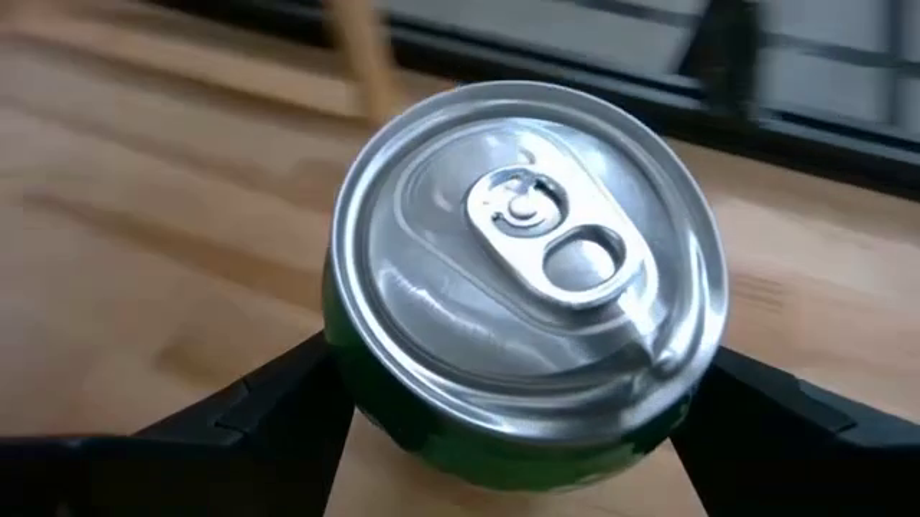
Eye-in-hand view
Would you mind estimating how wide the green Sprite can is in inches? 2.6 inches
